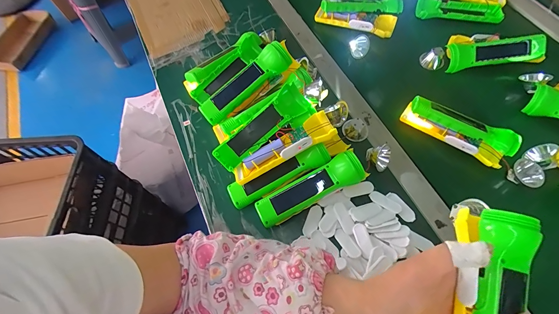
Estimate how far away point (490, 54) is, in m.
0.49
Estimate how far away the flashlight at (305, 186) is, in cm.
41.1
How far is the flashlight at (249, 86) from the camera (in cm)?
44.4
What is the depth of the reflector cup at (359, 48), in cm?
54.8
